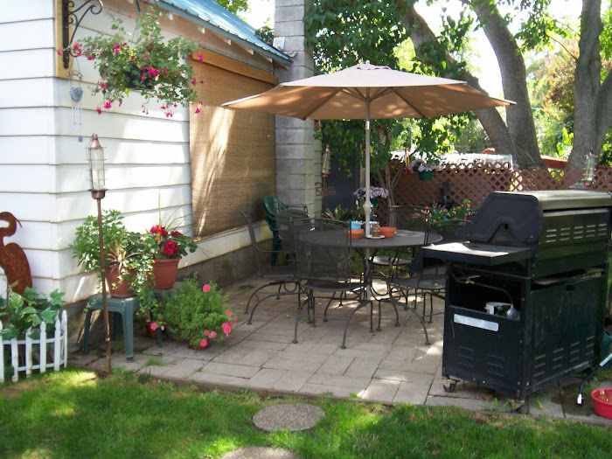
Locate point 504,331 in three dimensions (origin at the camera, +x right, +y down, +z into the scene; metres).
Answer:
(1.15, 0.60, 3.53)

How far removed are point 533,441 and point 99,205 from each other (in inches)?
120

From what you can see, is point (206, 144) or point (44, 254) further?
point (206, 144)

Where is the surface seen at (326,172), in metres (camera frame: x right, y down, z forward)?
(0.30, -0.83, 8.87)

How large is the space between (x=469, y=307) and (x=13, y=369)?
120 inches

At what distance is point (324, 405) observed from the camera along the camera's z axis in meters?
3.72

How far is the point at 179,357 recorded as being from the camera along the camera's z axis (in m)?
4.61

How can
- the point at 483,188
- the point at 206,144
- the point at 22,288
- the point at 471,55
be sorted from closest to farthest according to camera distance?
the point at 22,288 < the point at 206,144 < the point at 483,188 < the point at 471,55

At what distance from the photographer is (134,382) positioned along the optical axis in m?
4.06

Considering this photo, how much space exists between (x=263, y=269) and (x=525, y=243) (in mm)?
2844

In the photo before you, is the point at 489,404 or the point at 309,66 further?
the point at 309,66

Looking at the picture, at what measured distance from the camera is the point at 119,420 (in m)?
3.50

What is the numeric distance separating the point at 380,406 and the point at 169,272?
2176 millimetres

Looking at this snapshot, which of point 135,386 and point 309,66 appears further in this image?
point 309,66

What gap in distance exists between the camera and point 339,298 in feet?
19.3

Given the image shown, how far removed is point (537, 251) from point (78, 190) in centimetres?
328

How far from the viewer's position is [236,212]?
7258mm

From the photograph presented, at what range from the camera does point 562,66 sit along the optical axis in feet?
60.7

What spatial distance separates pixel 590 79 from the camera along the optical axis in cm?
986

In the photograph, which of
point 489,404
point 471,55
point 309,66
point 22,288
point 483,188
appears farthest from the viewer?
point 471,55

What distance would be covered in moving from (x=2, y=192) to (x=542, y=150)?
2209cm

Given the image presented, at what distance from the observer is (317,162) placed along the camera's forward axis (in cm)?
904

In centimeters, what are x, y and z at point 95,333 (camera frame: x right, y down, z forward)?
(-166, 82, 480)
